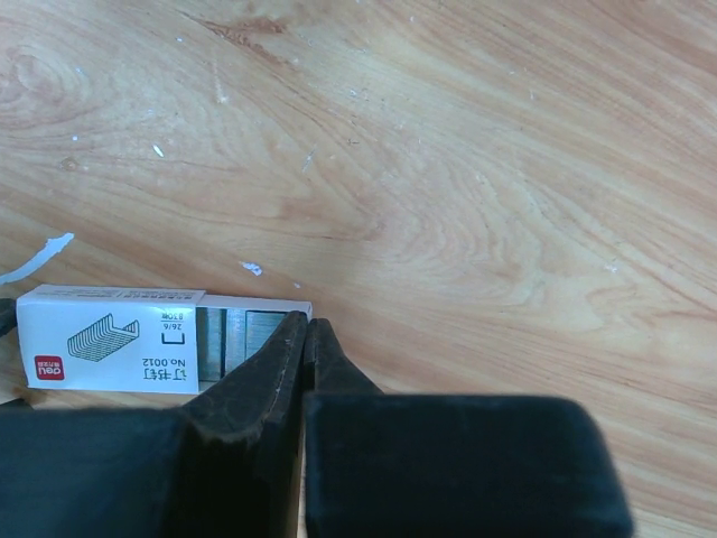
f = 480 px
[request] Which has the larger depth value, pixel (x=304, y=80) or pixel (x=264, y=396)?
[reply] Pixel (x=304, y=80)
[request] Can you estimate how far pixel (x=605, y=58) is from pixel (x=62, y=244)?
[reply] Approx. 17.7 centimeters
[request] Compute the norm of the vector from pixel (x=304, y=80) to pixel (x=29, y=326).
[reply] Approx. 11.0 centimeters
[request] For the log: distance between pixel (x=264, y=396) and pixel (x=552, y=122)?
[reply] Approx. 12.3 centimeters
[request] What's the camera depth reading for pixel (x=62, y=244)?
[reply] Approx. 14.7 centimeters
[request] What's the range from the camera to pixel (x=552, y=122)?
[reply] Approx. 15.2 centimeters
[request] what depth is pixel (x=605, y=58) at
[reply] Approx. 14.7 centimeters
